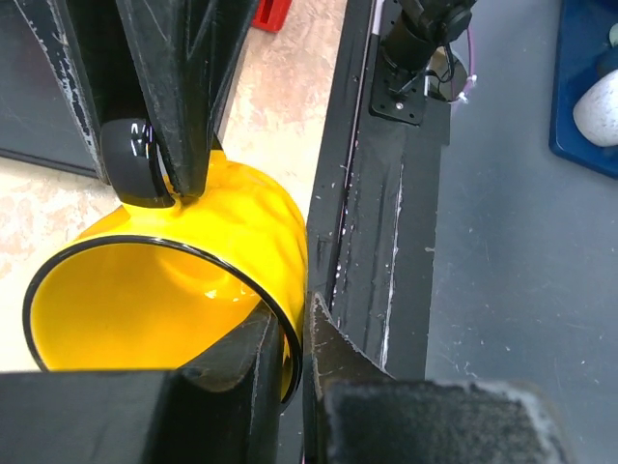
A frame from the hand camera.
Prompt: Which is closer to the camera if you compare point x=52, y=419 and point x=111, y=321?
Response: point x=52, y=419

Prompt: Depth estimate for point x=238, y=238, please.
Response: 115 mm

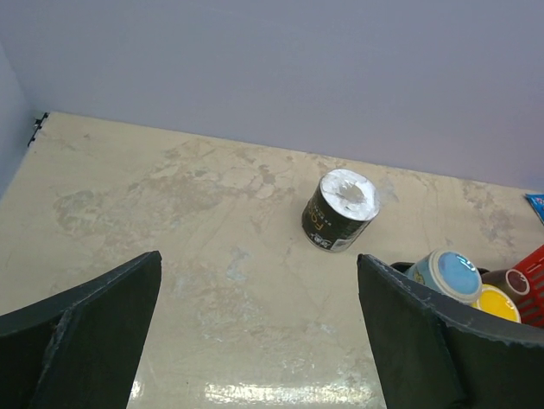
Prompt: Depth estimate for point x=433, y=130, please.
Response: 664 mm

